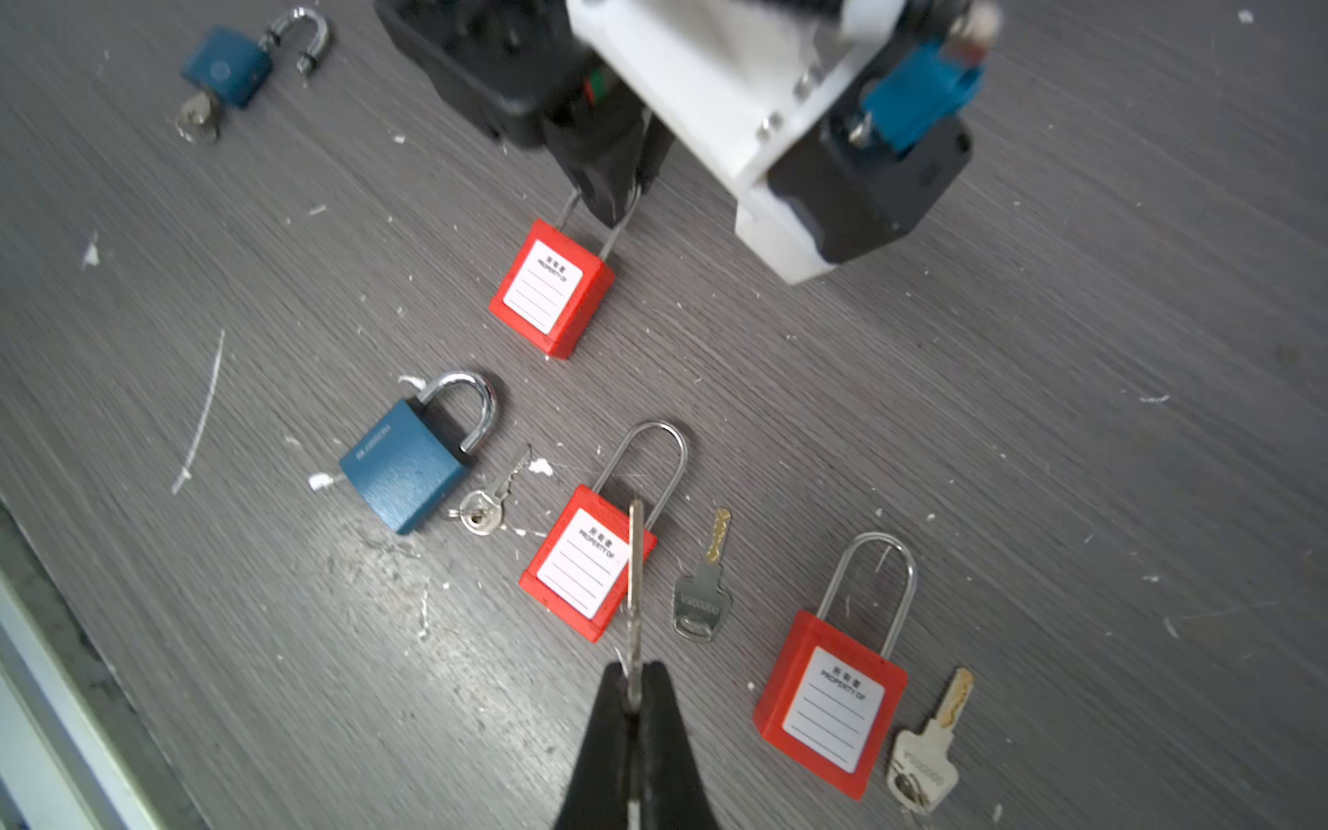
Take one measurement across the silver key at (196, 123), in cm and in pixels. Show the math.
Real size ≈ 2.9 cm
Edge pixels: (194, 142), (201, 90)
Size in pixels = √((201 - 194)² + (142 - 90)²) = 52 px
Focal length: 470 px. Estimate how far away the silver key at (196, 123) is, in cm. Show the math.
Depth = focal length · real size / size in pixels = 470 · 2.9 / 52 = 26.2 cm
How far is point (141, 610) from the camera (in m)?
0.214
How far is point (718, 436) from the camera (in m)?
0.213
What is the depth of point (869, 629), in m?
0.192
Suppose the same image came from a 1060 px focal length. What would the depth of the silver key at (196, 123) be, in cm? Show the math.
Depth = focal length · real size / size in pixels = 1060 · 2.9 / 52 = 59.1 cm
